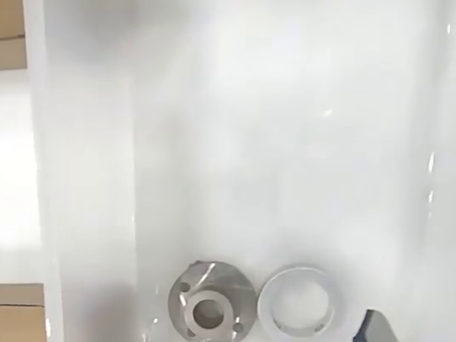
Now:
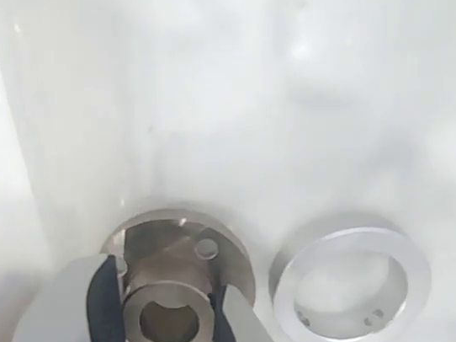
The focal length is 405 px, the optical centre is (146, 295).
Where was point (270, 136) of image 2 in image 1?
[253, 218]
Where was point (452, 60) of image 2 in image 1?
[339, 188]
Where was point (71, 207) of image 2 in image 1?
[151, 247]
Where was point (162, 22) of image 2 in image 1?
[205, 166]
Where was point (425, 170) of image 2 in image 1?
[334, 240]
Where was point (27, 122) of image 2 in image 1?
[137, 204]
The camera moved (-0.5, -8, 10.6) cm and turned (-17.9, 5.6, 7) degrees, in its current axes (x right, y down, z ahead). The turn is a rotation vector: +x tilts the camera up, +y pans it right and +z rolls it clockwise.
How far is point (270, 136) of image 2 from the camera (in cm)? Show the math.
In image 1: (253, 218)
Lens distortion: small
With the camera's turn undone = (253, 218) rotated by (17.9, -5.6, -7) degrees = (202, 65)
Parallax in y = 65 - 136 = -71 px
Pixels from centre = 65 - 295 = -230 px
Depth = (focal length * move down - pixels from centre * move ahead) / parallax = (405 * (-8) - (-230) * 10.6) / (-71) = (-3240 - (-2438)) / (-71) = -802 / (-71) = 11.3 cm
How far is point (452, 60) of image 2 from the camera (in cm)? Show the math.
In image 1: (339, 188)
Lens distortion: too large to triangulate
Depth by eye ~ 10.3 cm
